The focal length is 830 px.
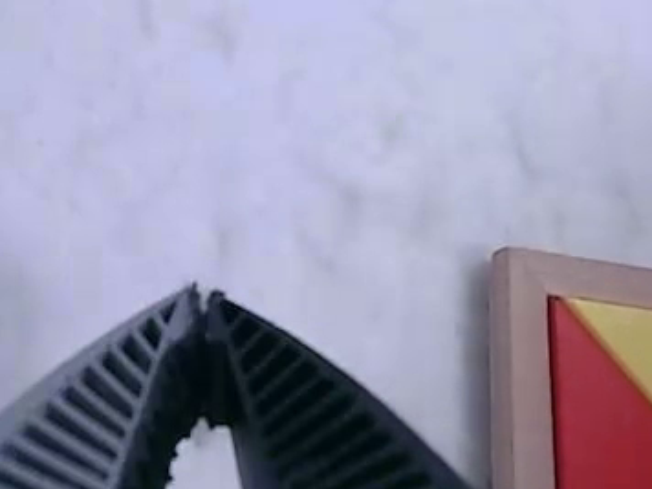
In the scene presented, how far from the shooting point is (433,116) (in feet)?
0.601

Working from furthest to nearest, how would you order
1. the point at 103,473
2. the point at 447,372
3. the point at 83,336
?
1. the point at 447,372
2. the point at 83,336
3. the point at 103,473

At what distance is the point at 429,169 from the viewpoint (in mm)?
180

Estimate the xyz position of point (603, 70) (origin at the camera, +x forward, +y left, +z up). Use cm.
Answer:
(19.9, -6.4, 4.1)

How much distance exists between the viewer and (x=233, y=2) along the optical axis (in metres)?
0.175

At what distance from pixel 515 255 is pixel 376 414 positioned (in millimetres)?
78

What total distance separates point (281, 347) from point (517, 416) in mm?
67

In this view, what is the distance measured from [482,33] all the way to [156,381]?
0.120 m

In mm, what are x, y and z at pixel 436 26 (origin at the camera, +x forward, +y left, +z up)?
(189, -25, 49)

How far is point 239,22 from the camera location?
17.4 cm

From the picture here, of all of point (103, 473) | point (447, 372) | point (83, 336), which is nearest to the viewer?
point (103, 473)

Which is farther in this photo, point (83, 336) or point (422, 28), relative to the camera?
point (422, 28)

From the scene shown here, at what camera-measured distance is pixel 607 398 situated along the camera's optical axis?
172 mm

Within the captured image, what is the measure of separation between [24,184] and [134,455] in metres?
0.074

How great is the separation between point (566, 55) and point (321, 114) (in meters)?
0.063

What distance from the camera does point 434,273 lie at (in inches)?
6.89

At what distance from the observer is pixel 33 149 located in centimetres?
15.5

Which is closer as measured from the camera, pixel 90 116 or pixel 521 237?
pixel 90 116

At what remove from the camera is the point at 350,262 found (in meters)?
0.170

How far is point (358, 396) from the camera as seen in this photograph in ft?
0.356

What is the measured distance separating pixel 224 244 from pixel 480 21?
8.1 cm

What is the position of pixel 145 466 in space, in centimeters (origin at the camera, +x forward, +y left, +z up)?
(10.1, 2.2, -2.6)

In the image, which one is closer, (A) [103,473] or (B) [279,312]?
(A) [103,473]
